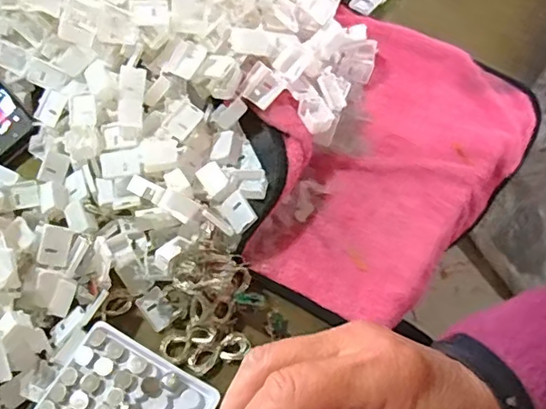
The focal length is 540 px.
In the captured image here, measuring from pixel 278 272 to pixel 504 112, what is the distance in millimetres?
234

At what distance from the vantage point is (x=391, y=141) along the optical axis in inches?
17.83

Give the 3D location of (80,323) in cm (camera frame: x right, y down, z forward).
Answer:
(-12.6, 7.8, 34.0)

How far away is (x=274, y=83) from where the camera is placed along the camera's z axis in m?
0.417

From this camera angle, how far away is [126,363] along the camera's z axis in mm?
328

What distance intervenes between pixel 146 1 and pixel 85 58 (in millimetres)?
61

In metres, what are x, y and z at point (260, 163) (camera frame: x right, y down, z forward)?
(-0.010, -0.030, 0.413)

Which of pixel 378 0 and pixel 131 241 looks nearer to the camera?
pixel 131 241

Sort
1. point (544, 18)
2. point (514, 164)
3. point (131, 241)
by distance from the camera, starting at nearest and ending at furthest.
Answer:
point (131, 241)
point (514, 164)
point (544, 18)

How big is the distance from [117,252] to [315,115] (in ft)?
0.579

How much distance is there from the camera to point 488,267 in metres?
1.174

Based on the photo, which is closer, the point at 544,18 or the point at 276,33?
the point at 276,33

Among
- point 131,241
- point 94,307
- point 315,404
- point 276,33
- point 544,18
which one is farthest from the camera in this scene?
point 544,18

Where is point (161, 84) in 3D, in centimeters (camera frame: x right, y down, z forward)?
(-8.7, -9.1, 42.5)

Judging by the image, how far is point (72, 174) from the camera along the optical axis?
1.347 ft

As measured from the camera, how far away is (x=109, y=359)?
327 millimetres

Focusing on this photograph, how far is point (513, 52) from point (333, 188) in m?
0.218

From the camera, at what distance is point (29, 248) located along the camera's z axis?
359 millimetres

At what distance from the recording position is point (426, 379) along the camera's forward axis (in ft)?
0.727

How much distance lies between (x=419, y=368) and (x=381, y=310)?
0.543ft

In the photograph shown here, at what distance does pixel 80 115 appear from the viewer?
1.328ft

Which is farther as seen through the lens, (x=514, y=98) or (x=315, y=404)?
(x=514, y=98)

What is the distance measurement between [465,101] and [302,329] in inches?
9.37
